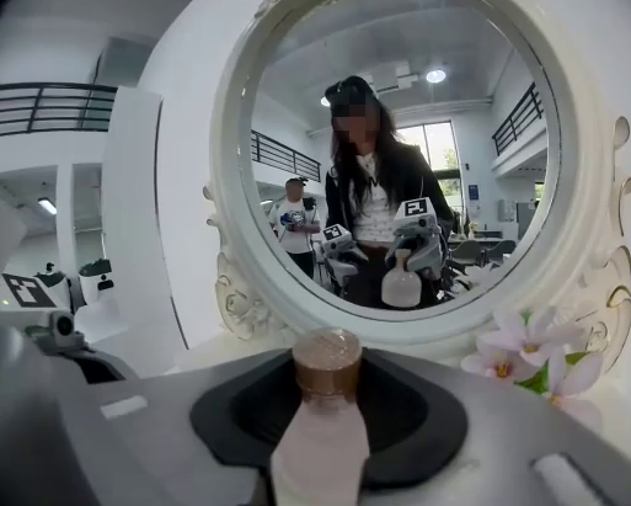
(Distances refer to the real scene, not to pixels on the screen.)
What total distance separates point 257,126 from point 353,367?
18.807ft

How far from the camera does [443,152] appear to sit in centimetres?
445.4

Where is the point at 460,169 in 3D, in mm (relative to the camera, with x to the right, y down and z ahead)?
(4072, -2423, 4143)

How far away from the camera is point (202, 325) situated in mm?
567

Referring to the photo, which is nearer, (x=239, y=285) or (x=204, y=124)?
(x=239, y=285)

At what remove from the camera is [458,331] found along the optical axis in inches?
5.44

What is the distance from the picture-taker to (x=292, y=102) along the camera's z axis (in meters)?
4.69

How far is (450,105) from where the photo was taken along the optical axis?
369.8 cm

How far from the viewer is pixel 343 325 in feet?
0.71

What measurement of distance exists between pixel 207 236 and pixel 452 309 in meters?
0.47

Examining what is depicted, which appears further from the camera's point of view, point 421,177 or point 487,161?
point 487,161

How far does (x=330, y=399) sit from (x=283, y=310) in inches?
7.01

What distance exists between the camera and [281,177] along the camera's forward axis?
5.29m

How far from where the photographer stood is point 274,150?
5023 mm

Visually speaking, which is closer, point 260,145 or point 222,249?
point 222,249

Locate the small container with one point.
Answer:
[320,446]

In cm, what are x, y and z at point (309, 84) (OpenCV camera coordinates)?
(-24.8, -457.0, 406.3)

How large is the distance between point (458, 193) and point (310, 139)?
4.94 m
